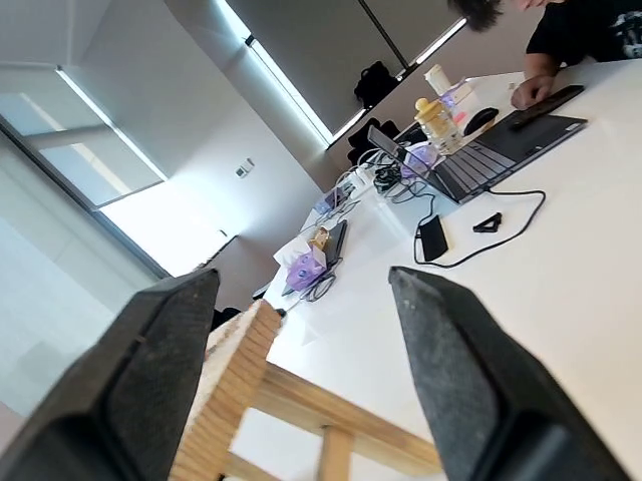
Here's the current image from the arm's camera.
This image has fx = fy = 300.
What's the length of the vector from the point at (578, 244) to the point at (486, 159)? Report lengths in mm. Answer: roughly 391 mm
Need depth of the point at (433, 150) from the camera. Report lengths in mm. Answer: roughly 937 mm
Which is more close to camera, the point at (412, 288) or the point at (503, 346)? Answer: the point at (503, 346)
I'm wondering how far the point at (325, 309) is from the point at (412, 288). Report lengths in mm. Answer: roughly 650 mm
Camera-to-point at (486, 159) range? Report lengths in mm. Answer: roughly 688 mm
